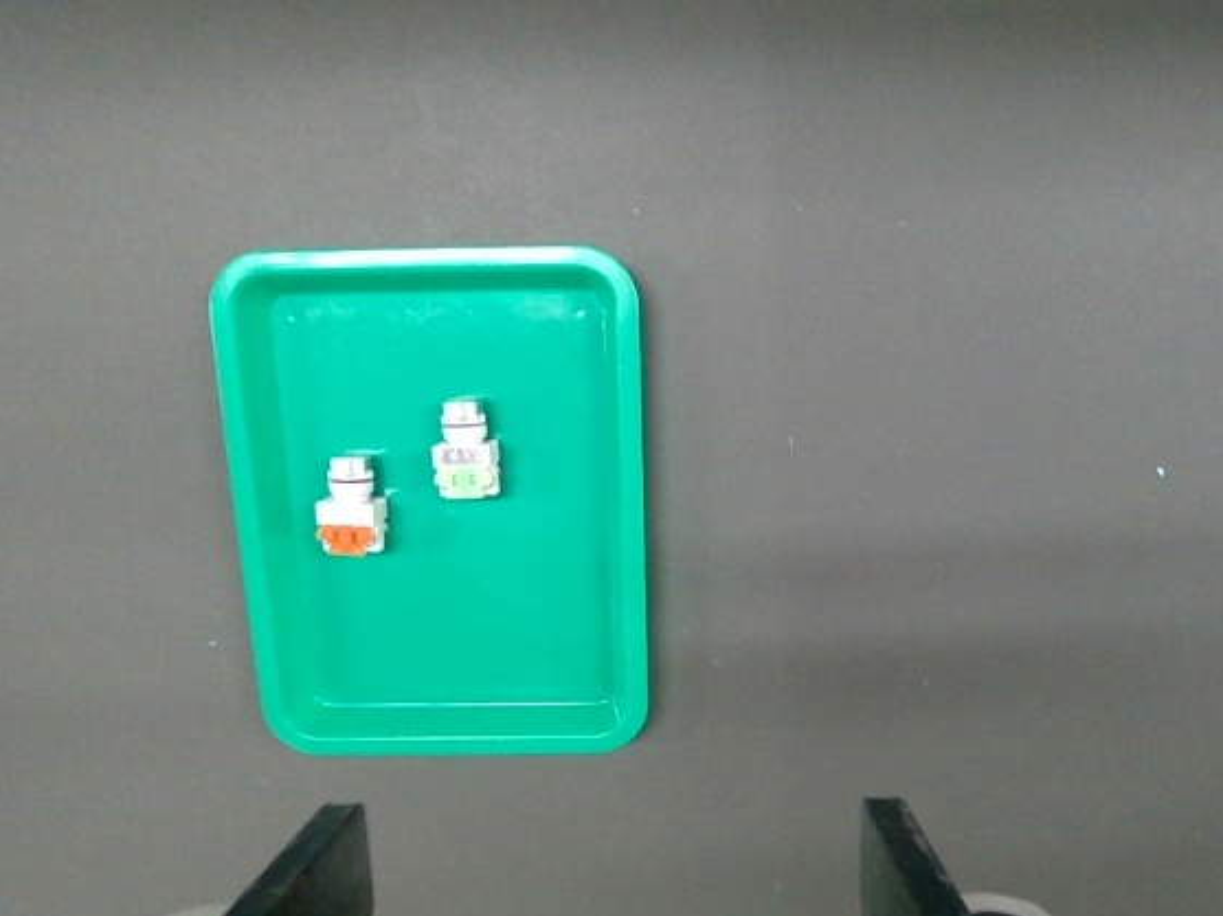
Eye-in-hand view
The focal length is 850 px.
Tell me how wide the green tray @ column 486, row 635 is. Give it in mm. Reply in plain English. Answer: About 264 mm, judging by the image.
Find the depth of the green tray @ column 486, row 635. Give it in mm. Reply in plain English. Answer: Somewhere near 594 mm.
